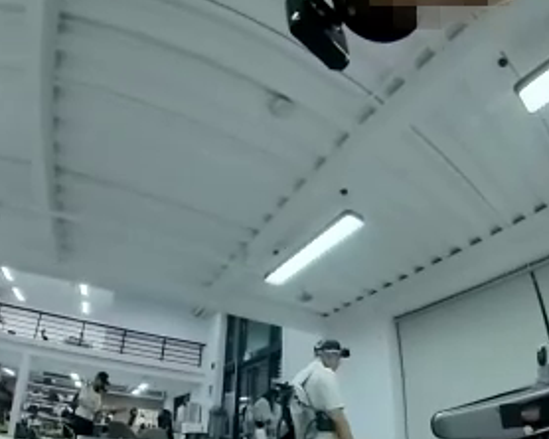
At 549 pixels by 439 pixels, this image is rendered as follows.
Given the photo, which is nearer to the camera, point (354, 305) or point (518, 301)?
point (518, 301)

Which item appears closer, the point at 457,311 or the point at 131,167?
the point at 131,167

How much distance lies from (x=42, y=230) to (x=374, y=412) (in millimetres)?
4293

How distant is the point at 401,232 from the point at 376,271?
76.0cm

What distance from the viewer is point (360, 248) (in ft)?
10.15

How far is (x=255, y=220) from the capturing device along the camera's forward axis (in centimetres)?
277.8

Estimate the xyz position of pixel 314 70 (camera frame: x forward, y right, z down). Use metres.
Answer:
(1.748, 0.231, -0.856)

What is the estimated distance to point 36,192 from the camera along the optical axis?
2.04m

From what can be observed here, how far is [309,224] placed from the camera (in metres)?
2.80

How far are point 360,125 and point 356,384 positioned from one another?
3141 millimetres

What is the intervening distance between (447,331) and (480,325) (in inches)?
15.52

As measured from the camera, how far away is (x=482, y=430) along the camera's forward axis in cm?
16.3

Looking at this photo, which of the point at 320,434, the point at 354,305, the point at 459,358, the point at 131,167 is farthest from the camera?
the point at 354,305

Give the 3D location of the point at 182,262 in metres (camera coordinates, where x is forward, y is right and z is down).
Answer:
(3.287, -1.040, 0.448)

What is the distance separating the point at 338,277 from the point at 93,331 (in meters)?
3.60

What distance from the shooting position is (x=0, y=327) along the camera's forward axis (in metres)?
3.05

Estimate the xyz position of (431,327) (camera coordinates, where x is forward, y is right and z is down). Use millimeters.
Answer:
(3190, 1900, 1159)

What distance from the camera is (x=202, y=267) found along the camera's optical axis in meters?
3.42

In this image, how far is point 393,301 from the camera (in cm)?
357.2

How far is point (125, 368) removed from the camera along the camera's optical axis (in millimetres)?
3748

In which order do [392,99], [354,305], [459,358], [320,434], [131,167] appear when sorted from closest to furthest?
[320,434] < [392,99] < [131,167] < [459,358] < [354,305]

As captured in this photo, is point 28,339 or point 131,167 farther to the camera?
point 28,339

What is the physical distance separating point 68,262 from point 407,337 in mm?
4180
